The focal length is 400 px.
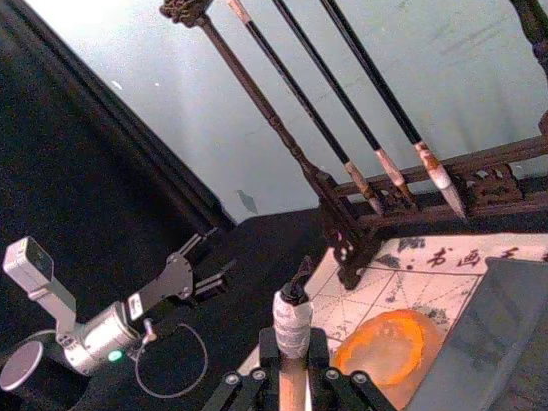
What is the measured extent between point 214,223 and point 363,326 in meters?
0.73

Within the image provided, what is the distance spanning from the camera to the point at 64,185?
92.2cm

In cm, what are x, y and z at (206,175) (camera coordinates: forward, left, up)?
(98.6, 16.8, 7.5)

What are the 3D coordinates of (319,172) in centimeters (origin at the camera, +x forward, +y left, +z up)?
(44.1, -5.1, 3.7)

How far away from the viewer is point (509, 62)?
35.1cm

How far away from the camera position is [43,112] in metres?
0.92

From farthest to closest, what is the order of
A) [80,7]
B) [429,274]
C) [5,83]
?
1. [5,83]
2. [80,7]
3. [429,274]

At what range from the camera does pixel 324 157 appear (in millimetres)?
621

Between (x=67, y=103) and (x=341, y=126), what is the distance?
0.71 metres

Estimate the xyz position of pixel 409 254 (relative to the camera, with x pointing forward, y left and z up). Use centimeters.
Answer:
(43.5, -15.1, -5.5)

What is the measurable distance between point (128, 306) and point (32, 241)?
136 millimetres

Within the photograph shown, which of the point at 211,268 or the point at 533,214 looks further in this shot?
the point at 211,268

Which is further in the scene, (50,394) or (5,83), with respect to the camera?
(5,83)

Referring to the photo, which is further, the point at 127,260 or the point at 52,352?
the point at 127,260

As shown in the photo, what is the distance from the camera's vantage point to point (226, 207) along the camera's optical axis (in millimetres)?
1056

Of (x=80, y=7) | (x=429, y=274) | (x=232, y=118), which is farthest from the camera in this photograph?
(x=80, y=7)

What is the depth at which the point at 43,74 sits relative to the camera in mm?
918

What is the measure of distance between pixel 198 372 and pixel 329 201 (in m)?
0.33

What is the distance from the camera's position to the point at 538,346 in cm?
21.2

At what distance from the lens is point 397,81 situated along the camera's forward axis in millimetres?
440

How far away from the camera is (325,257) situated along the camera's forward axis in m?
0.56

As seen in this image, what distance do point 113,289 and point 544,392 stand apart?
0.92 m

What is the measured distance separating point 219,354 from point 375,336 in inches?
11.91
